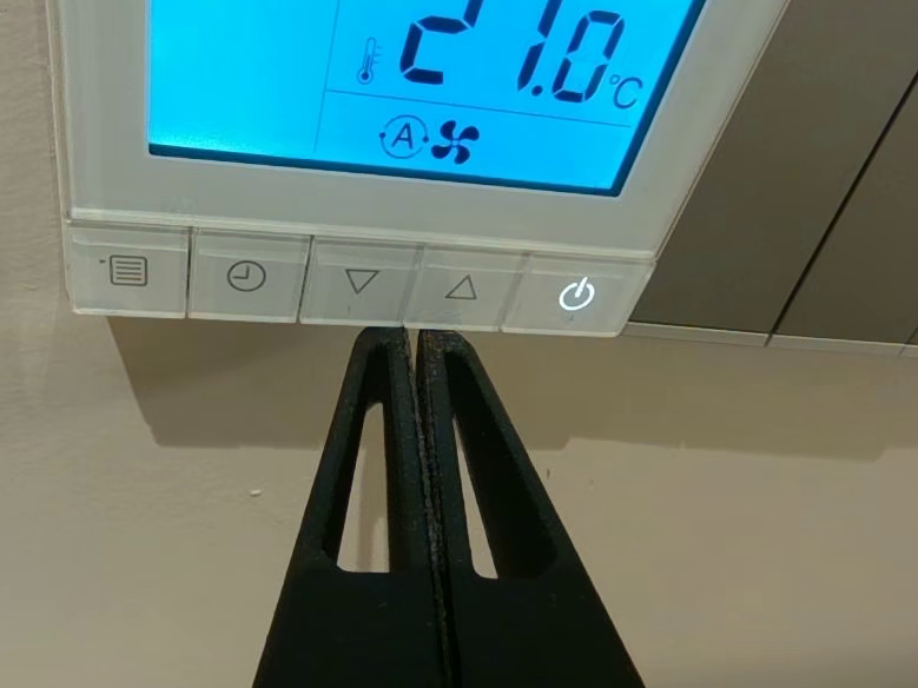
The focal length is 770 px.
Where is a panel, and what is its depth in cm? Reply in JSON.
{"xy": [103, 74], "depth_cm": 9.1}
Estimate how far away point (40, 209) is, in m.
0.115
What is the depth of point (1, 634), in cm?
18.2
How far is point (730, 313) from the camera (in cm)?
13.1
